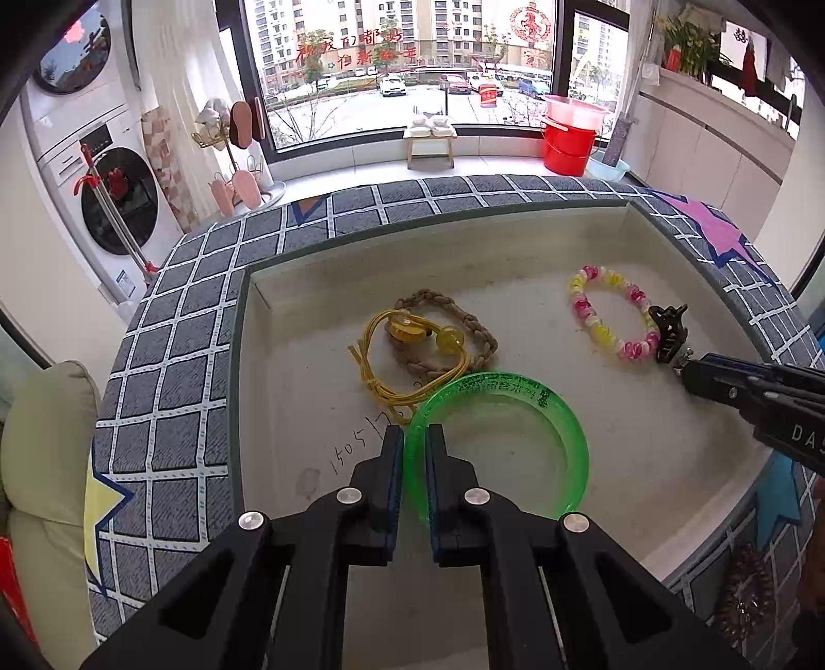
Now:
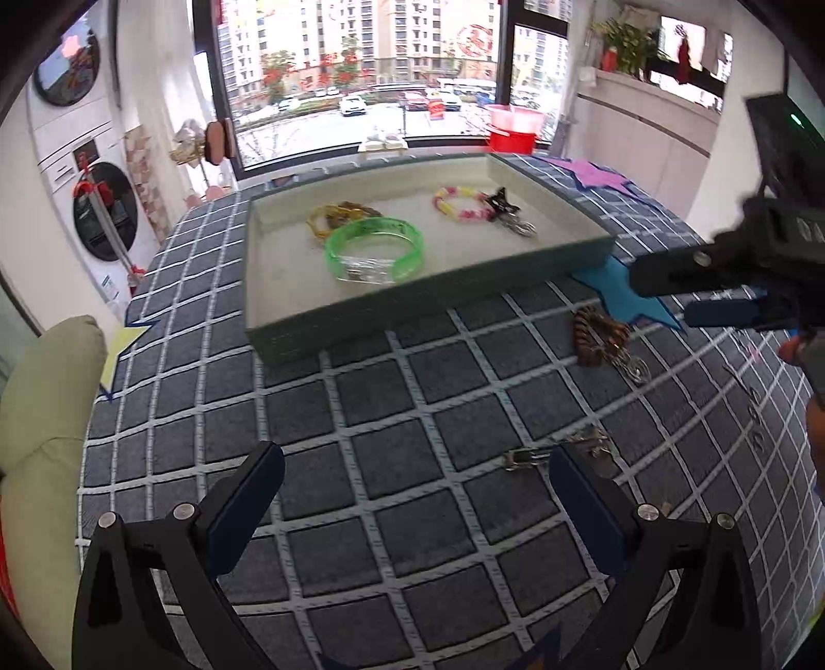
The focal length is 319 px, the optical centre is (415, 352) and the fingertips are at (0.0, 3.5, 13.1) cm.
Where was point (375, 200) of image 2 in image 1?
[471, 286]
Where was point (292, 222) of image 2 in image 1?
[328, 322]
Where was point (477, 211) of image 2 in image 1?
[644, 343]
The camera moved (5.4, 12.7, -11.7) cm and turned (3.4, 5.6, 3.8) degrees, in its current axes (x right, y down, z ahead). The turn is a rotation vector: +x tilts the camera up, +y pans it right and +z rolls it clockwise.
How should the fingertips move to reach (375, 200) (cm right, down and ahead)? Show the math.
Same point in image 1: (471, 286)
Lens distortion: too large to triangulate
Depth by eye ≈ 30.4 cm
Right of the camera ≈ -4.2 cm
Down from the camera ≈ -15.8 cm
From the fingertips = (right, down, depth) − fingertips = (-4.2, -15.8, 30.4) − (0.0, 3.5, 13.1) = (-4.2, -19.3, 17.3) cm
Would the fingertips close on that exact spot? no
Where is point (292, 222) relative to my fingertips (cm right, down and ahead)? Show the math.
Same point in image 1: (328, 322)
Lens distortion: too large to triangulate
Depth by eye ≈ 28.3 cm
Right of the camera ≈ -12.3 cm
Down from the camera ≈ -12.9 cm
From the fingertips = (right, down, depth) − fingertips = (-12.3, -12.9, 28.3) − (0.0, 3.5, 13.1) = (-12.3, -16.4, 15.2) cm
Would the fingertips close on that exact spot? no
